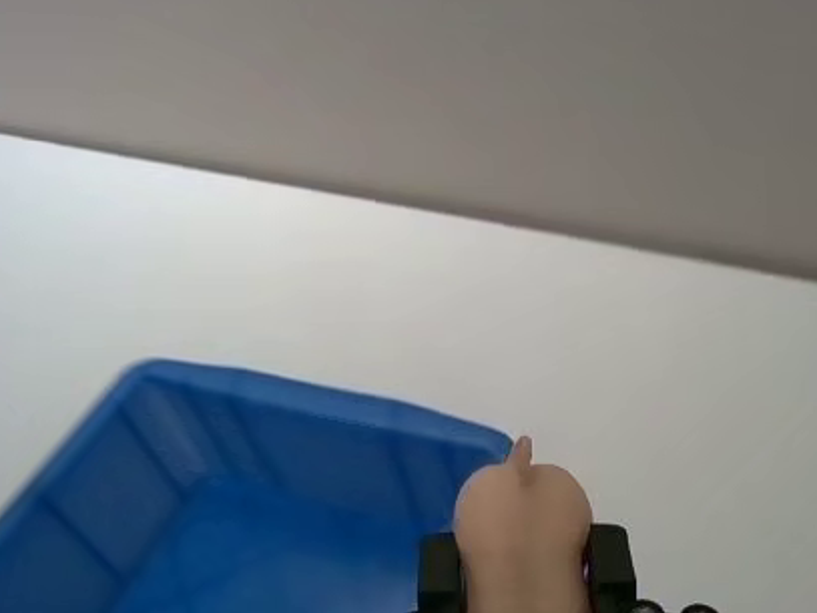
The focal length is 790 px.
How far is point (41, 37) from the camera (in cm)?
57.3
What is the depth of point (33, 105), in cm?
63.6
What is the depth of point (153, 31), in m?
0.525
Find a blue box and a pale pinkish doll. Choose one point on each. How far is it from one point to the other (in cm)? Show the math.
Blue box: at (85, 539), depth: about 31.8 cm
Pale pinkish doll: at (520, 569), depth: about 16.2 cm
Offset across the image: about 17.4 cm
Depth offset = 31.8 - 16.2 = 15.6 cm
Distance = sqrt(offset across the image^2 + depth offset^2) = sqrt(17.4^2 + 15.6^2) = 23.4 cm
